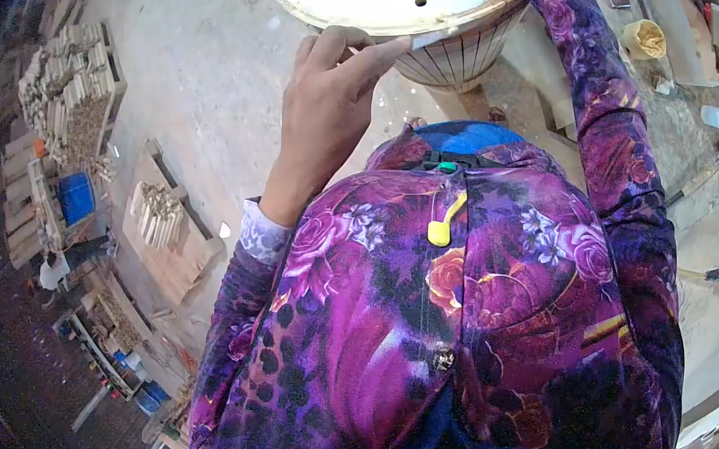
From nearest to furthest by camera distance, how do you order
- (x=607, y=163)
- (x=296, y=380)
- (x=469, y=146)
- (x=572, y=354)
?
(x=572, y=354), (x=296, y=380), (x=607, y=163), (x=469, y=146)

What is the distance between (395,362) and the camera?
13.4 centimetres

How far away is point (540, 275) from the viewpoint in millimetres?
135

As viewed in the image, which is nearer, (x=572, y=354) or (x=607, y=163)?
(x=572, y=354)

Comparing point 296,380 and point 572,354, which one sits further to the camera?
point 296,380

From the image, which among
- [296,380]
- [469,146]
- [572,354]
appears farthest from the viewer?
[469,146]

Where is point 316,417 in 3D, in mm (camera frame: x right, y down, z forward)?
(-26, 102, 130)

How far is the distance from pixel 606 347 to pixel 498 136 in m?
0.240

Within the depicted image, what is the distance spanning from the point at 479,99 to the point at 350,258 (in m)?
1.082

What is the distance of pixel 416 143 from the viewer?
29.3cm

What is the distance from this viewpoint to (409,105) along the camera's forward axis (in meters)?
1.112

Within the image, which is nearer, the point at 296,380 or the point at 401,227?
the point at 296,380

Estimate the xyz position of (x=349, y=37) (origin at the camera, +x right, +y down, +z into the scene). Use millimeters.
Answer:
(-12, -146, 194)

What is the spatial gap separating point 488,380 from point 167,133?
7.006 feet

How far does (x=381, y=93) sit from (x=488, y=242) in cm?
112.9

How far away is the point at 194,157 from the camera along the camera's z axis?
159.6 centimetres

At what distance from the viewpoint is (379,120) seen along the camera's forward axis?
3.841 feet

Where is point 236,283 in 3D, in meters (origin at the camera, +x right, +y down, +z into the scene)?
(-0.132, 0.061, 0.287)

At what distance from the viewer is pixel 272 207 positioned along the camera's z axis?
0.827 ft

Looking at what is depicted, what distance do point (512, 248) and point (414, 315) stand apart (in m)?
0.067

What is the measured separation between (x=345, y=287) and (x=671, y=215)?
0.499 m

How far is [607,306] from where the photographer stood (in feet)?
0.375

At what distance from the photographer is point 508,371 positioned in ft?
0.387
